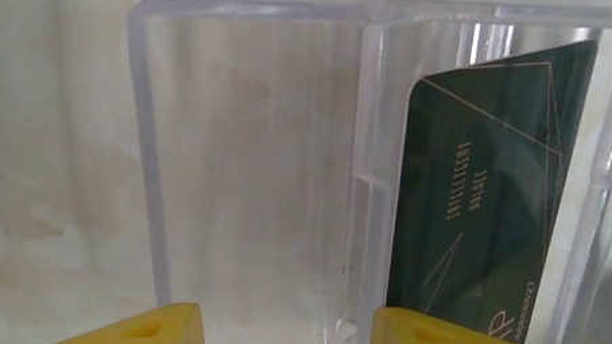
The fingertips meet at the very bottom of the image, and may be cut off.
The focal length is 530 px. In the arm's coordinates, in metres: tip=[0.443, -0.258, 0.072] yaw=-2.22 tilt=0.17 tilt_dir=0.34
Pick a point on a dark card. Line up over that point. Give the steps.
Dark card: at (491, 127)
Spot straight below the gripper: (317, 195)
Gap right in the picture ≈ 0.034 m
Gap up in the picture ≈ 0.033 m
Picture right, in the arm's axes = (cos(yaw), sin(yaw)) = (cos(-2.22), sin(-2.22)) = (-0.605, -0.797)
Picture up, in the arm's axes = (-sin(yaw), cos(yaw)) = (0.797, -0.605)
Move = gap right × picture right + gap up × picture up = 0.034 × (-0.605, -0.797) + 0.033 × (0.797, -0.605) = (0.006, -0.047) m
Goal = tip + move = (0.443, -0.258) + (0.006, -0.047) = (0.449, -0.305) m
Distance to move = √(0.006² + (-0.047)²) = 0.047 m
Lined up already (within 0.02 m)? 0.047 ≥ 0.02, so no
